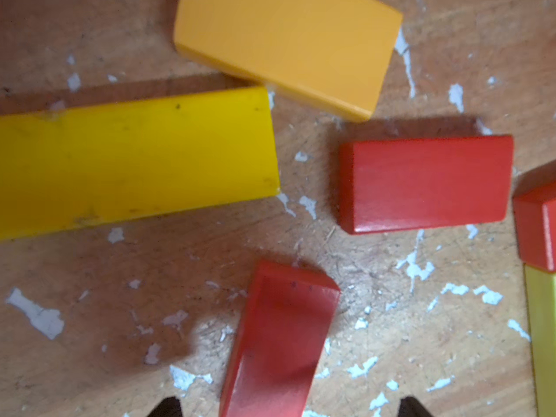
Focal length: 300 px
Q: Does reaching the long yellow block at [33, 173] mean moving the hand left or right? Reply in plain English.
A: Easy: left.
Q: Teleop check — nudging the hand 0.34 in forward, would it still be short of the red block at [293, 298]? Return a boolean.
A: True
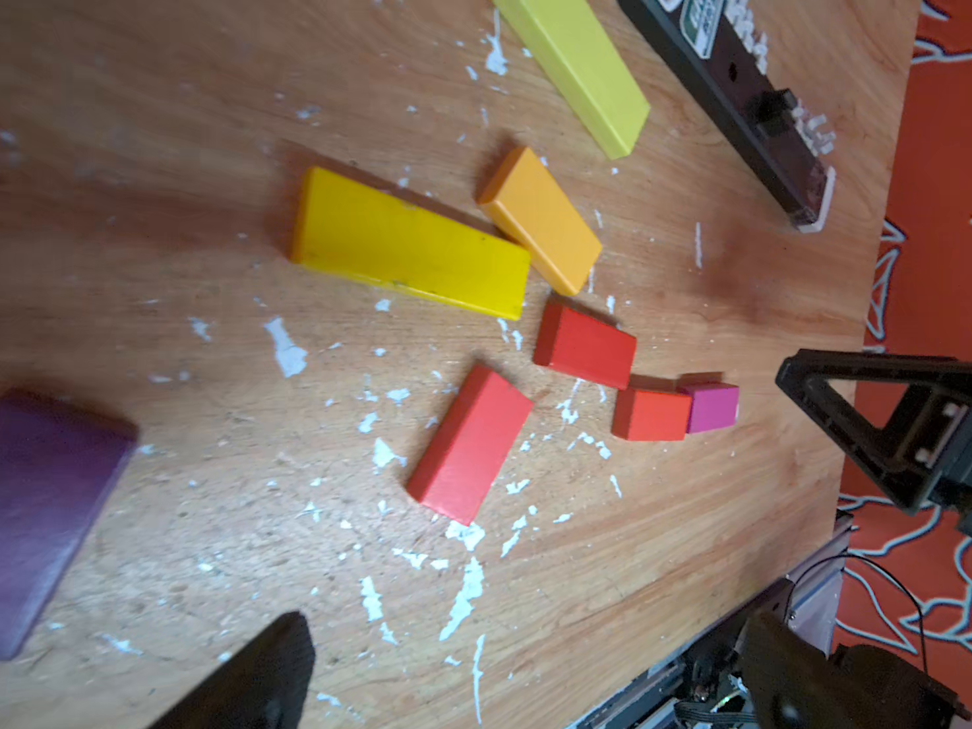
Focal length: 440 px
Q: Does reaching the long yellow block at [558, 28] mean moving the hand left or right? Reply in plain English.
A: Easy: right.
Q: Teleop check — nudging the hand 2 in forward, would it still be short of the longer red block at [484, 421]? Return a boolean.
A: True
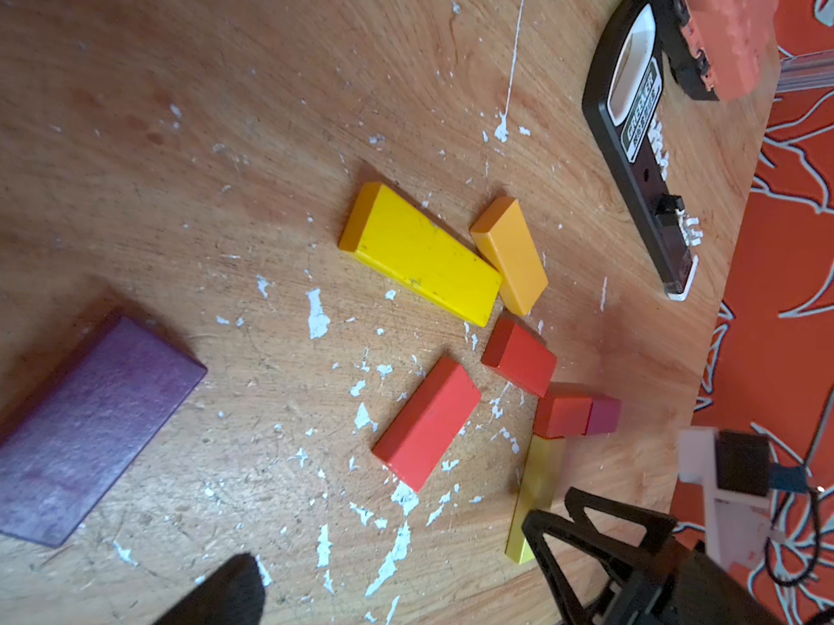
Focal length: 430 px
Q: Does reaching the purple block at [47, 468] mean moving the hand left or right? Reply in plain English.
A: Easy: left.
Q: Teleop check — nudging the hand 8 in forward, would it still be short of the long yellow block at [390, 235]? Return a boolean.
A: False
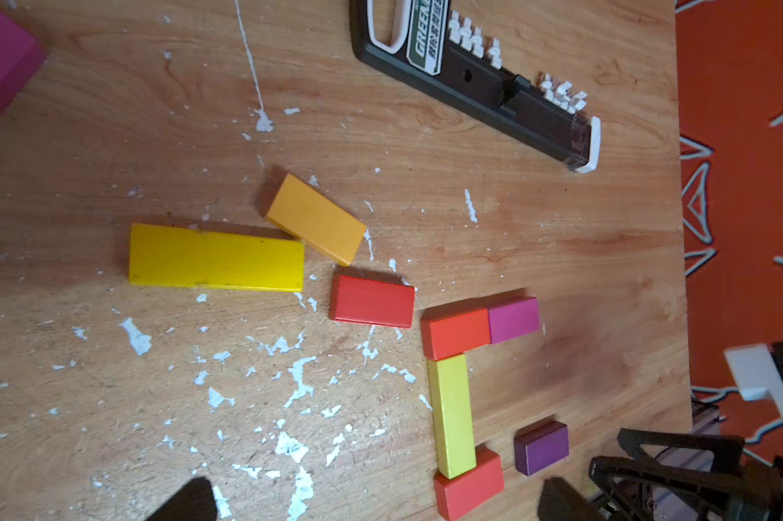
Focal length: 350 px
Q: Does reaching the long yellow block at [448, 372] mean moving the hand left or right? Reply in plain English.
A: Easy: right.
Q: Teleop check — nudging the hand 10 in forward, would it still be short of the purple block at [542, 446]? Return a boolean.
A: False
